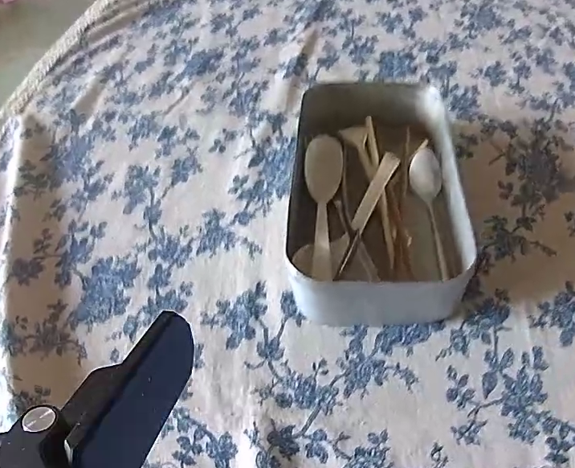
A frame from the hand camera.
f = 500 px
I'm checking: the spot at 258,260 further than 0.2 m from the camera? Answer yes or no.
yes
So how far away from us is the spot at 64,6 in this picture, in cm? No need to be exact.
It's about 73 cm away.
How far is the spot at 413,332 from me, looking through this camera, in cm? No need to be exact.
Approximately 32 cm.
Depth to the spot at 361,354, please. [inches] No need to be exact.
Looks like 12 in.
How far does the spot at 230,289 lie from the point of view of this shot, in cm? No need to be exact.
Roughly 36 cm.
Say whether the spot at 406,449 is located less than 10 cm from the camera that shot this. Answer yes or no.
no
